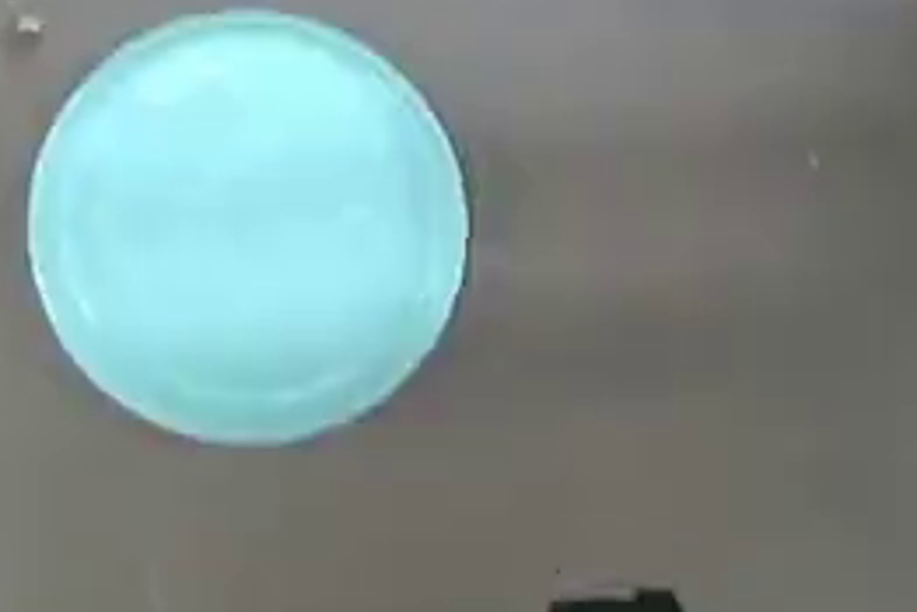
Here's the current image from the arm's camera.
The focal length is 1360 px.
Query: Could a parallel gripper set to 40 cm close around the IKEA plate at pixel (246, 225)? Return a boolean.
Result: true
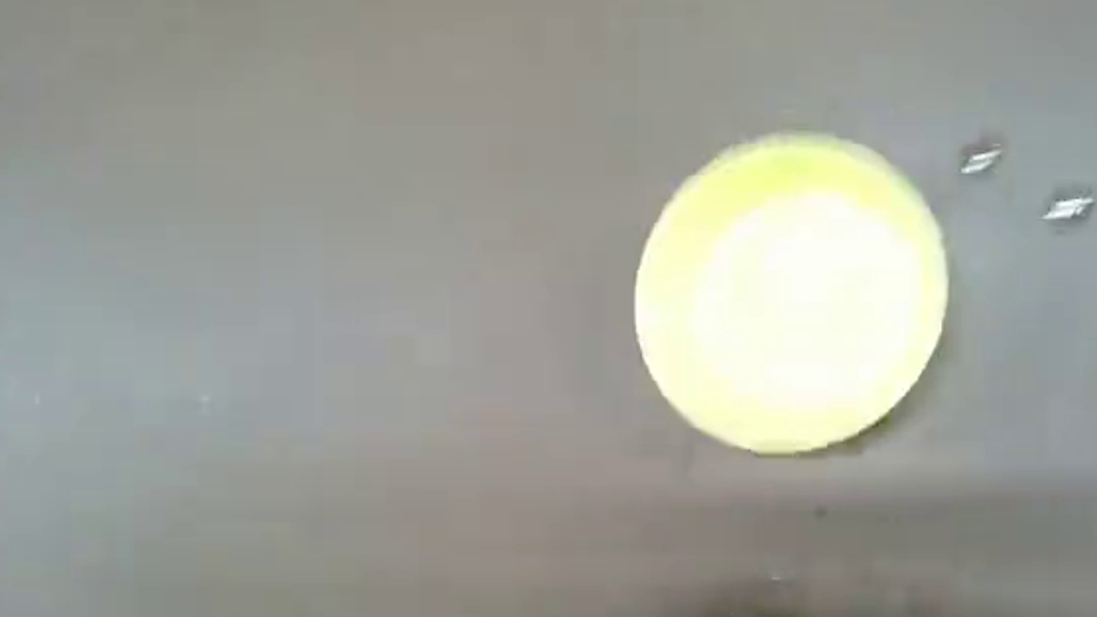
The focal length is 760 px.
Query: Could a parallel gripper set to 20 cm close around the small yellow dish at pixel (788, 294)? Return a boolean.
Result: true
